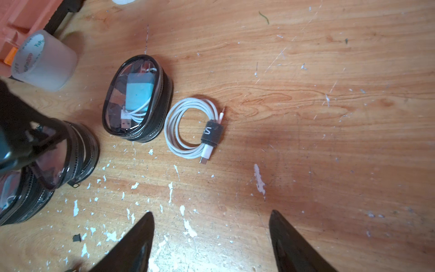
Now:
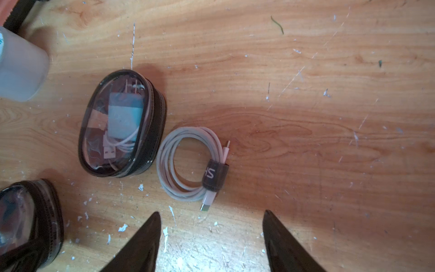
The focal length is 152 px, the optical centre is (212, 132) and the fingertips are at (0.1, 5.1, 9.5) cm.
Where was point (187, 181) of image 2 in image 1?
[189, 144]
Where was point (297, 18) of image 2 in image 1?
[280, 11]
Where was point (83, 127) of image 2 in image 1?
[106, 100]
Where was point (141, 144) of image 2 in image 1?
[152, 111]
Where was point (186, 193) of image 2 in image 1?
[188, 151]
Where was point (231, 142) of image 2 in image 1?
[225, 110]
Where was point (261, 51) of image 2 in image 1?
[250, 38]
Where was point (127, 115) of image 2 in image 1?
[141, 90]
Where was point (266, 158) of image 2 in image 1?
[254, 121]
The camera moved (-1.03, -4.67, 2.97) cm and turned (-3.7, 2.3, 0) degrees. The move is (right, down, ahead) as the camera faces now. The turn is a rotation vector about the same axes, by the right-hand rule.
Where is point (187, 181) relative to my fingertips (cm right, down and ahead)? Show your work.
Match in image 1: (189, 144)
Lens distortion: small
With the camera's turn undone = (189, 144) rotated by (3.7, -2.3, 0) degrees = (183, 134)
Parallax in y = 134 - 181 = -47 px
Pixels from centre = 134 - 132 = 2 px
Depth = (focal length · move down - pixels from centre · move ahead) / parallax = (152 · (-4.67) - 2 · 2.97) / (-47) = (-709.84 - 5.94) / (-47) = -715.78 / (-47) = 15.2 cm
Right of the camera ≈ -2.5 cm
Down from the camera ≈ 4.6 cm
From the fingertips = (right, down, depth) - fingertips = (-2.5, 4.6, 15.2) - (0.1, 5.1, 9.5) = (-2.6, -0.5, 5.7) cm
Between the fingers? no
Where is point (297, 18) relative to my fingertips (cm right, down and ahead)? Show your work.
Match in image 1: (280, 11)
Lens distortion: small, but non-square pixels can throw off triangulation
Depth by eye ≈ 16.3 cm
Right of the camera ≈ 9.1 cm
Down from the camera ≈ -11.4 cm
From the fingertips = (right, down, depth) - fingertips = (9.1, -11.4, 16.3) - (0.1, 5.1, 9.5) = (9.0, -16.5, 6.8) cm
Between the fingers? no
